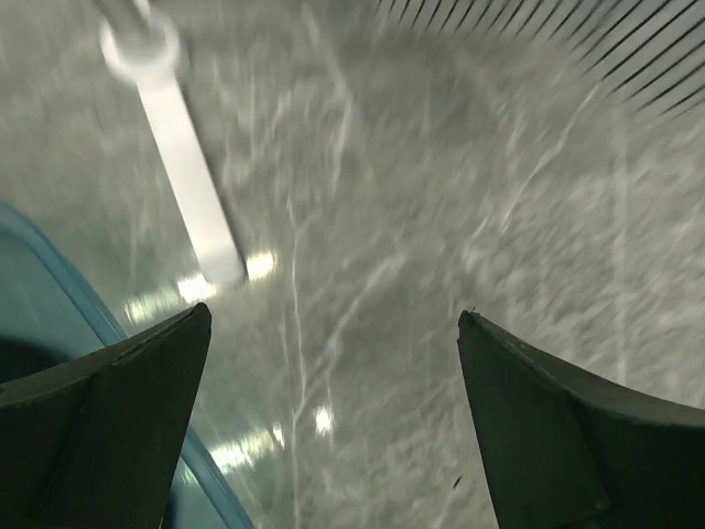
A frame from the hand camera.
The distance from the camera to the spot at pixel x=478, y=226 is 0.370 m.
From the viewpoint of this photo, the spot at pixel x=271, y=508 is 0.335 m away.
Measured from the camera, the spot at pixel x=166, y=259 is 0.335 m away.
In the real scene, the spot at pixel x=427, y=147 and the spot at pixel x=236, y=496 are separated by 0.322 m, point to point.
